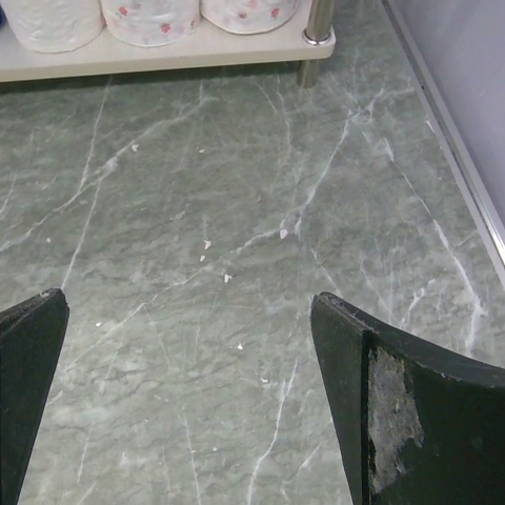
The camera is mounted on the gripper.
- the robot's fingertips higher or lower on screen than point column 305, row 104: lower
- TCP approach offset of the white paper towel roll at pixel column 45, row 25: 357 millimeters
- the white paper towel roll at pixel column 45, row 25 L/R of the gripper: left
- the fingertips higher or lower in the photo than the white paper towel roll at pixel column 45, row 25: lower
